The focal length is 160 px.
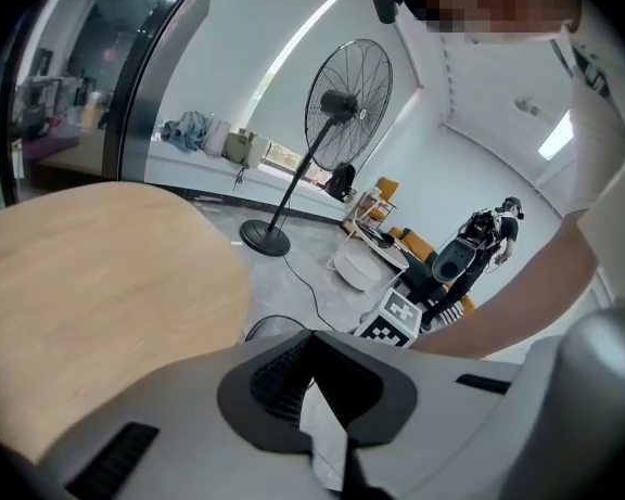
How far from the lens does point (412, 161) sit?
244.1cm

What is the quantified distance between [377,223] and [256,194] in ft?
7.239

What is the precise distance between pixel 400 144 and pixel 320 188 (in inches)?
54.88

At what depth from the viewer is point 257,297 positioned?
2.674 ft

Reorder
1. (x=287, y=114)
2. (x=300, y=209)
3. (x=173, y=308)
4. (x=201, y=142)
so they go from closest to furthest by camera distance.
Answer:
(x=173, y=308)
(x=201, y=142)
(x=287, y=114)
(x=300, y=209)

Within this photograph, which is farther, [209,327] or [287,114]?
[287,114]

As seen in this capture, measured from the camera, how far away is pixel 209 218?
105.3cm

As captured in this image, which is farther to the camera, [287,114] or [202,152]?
[287,114]

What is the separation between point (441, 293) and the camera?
1878 mm

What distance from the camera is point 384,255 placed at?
1.097 metres

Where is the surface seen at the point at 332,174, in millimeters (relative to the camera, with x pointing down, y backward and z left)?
(-1001, -2030, -263)

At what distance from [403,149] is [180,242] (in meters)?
2.877

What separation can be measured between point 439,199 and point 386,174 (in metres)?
1.089

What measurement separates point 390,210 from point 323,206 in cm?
132.3

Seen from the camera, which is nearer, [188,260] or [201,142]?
[188,260]

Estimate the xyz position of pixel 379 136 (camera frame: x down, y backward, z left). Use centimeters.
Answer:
(-157.8, -190.1, -91.8)

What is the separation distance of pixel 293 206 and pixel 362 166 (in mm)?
1300

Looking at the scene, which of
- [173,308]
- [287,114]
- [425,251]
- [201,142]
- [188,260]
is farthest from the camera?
[425,251]

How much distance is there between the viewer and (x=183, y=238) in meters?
0.276

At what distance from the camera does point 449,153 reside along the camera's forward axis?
7.047 feet

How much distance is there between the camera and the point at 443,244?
2.375m

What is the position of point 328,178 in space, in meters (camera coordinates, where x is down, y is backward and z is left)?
(-0.958, -2.075, -0.209)

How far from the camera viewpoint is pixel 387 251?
1.225m
